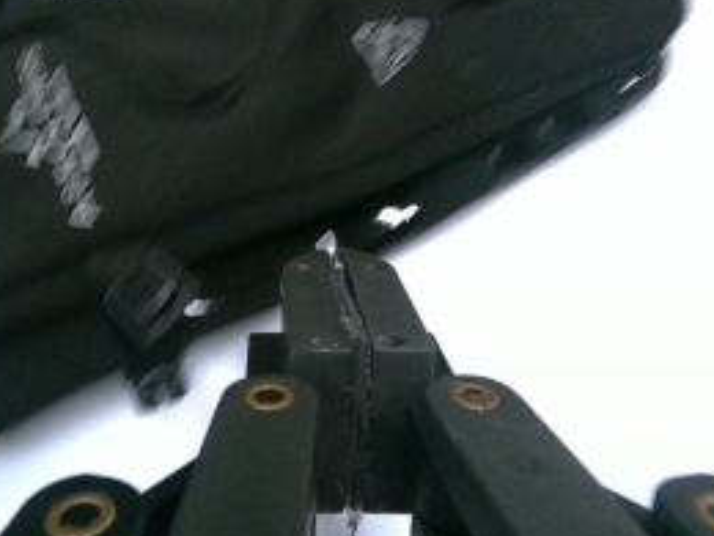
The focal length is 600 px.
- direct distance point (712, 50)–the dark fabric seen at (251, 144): 5 inches
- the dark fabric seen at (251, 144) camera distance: 5 inches
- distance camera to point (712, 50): 7 inches
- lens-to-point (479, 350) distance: 5 inches
